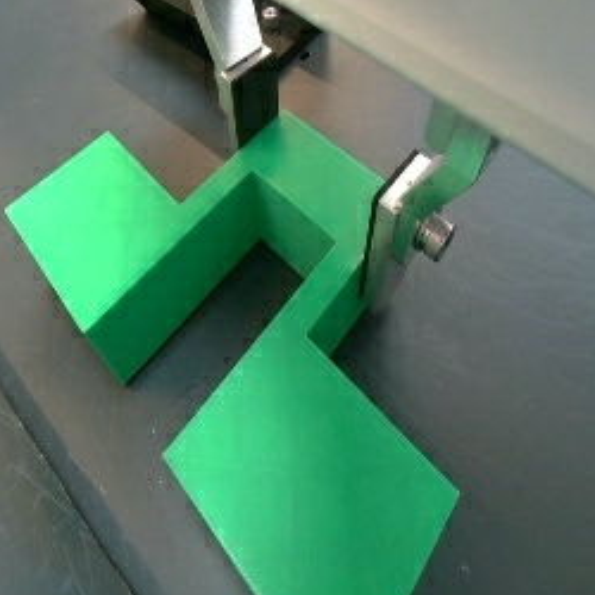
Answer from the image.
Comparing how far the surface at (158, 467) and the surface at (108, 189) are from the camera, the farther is the surface at (108, 189).
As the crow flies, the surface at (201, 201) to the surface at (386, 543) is 11.0 centimetres.
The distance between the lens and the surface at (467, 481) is 12.0 centimetres.
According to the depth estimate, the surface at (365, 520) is 9.6 centimetres from the camera.
